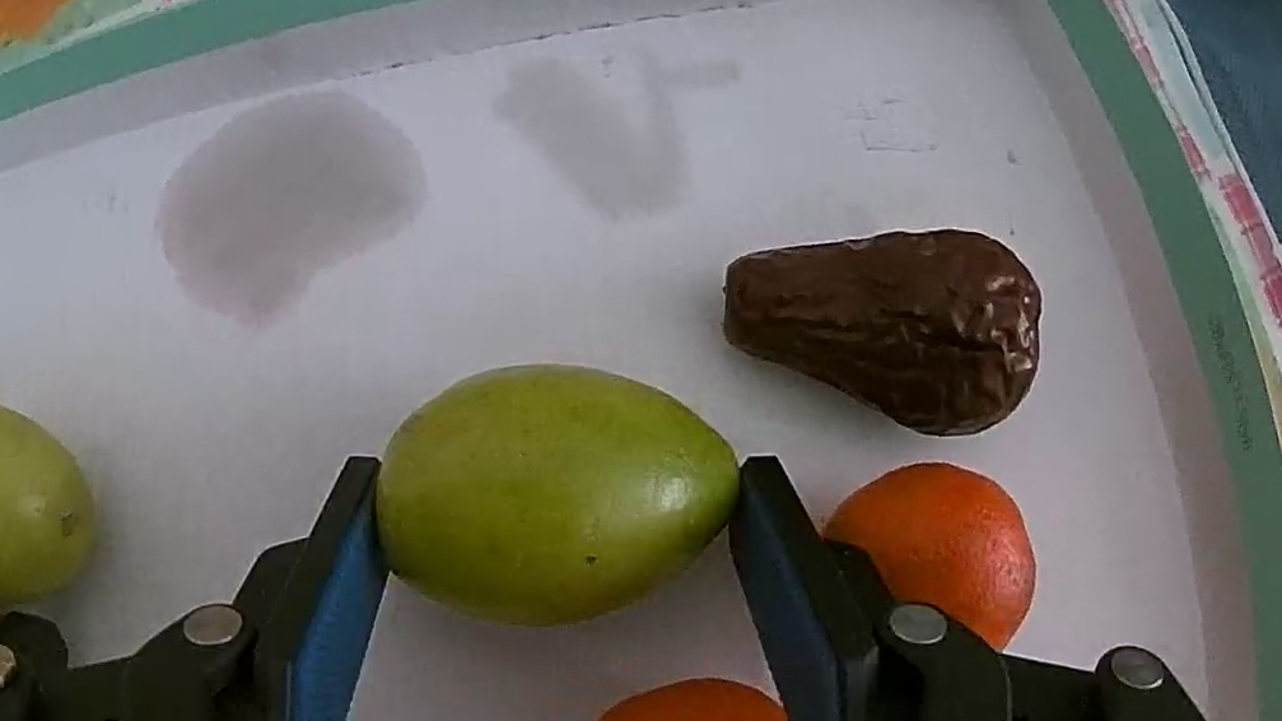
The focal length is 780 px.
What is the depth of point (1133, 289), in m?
0.132
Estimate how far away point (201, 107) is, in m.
0.163
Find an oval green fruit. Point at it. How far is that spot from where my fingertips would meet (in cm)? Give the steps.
Where the fingertips would meet: pixel (561, 491), depth: about 12.9 cm
Oval green fruit: pixel (556, 493), depth: about 9.7 cm
Forward = object depth - fingertip depth = 9.7 - 12.9 = -3.2 cm
Right of the fingertips: about -0.1 cm
Down from the fingertips: about -0.9 cm
Straight-line distance = sqrt(forward^2 + right^2 + down^2) = sqrt((-3.2)^2 + (-0.1)^2 + (-0.9)^2) = 3.3 cm
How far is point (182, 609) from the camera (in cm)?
12.6
